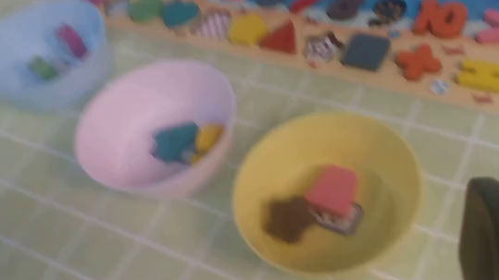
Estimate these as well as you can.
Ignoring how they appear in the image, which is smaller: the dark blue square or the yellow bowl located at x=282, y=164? the dark blue square
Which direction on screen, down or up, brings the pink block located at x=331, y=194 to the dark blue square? up
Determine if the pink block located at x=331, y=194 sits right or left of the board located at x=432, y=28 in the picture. left
